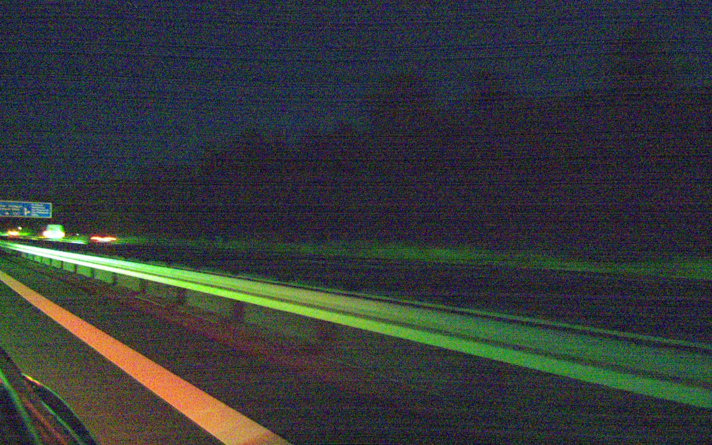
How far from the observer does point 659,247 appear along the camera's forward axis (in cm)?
1976

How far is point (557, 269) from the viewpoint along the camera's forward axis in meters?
19.3

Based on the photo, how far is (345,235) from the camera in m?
35.7

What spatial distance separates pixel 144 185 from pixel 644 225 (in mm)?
71769

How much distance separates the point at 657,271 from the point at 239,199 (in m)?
41.8

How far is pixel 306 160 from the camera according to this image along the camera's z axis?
39914 millimetres

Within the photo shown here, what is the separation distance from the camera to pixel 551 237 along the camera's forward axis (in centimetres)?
2355

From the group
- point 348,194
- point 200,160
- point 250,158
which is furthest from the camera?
point 200,160

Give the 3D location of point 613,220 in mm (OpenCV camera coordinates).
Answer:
(15745, -22, 22140)

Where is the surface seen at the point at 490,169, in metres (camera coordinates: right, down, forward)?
(9.61, -3.44, 25.33)

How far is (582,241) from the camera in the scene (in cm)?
2262

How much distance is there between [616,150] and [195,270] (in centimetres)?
2403

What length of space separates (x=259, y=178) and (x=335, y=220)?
20310 millimetres

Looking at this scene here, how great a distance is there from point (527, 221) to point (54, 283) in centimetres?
2502

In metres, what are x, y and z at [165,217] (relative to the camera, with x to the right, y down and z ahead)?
(-31.60, -0.57, 63.04)

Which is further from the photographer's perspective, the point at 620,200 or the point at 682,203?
the point at 620,200

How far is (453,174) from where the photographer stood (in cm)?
2785

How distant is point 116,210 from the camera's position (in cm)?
7707

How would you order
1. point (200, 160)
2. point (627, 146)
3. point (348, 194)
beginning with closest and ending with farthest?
point (627, 146)
point (348, 194)
point (200, 160)

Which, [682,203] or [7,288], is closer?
[7,288]

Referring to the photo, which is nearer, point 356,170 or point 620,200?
point 620,200

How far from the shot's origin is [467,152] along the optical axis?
26.8 meters

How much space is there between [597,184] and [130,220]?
259 ft
